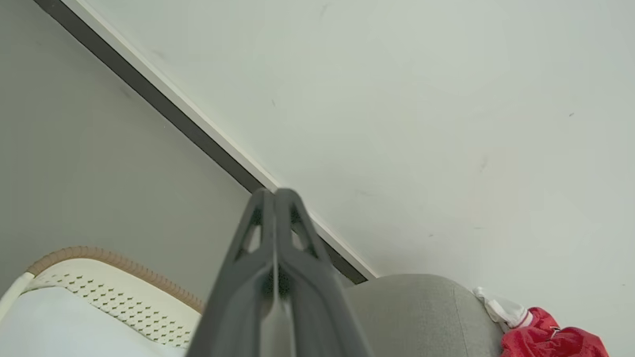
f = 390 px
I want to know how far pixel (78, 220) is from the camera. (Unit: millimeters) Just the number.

521

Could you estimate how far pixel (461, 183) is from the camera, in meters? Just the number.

0.847

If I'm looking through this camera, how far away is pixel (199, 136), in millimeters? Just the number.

790

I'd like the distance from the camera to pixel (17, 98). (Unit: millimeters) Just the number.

519

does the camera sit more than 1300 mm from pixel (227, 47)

no

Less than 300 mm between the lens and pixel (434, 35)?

no

